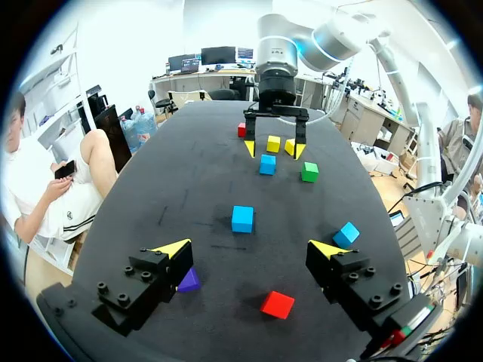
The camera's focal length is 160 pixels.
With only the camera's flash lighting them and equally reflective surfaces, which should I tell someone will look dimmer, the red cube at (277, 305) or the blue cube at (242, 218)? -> The blue cube
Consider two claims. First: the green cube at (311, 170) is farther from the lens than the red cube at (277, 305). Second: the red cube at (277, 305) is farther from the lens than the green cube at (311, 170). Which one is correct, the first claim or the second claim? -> The first claim
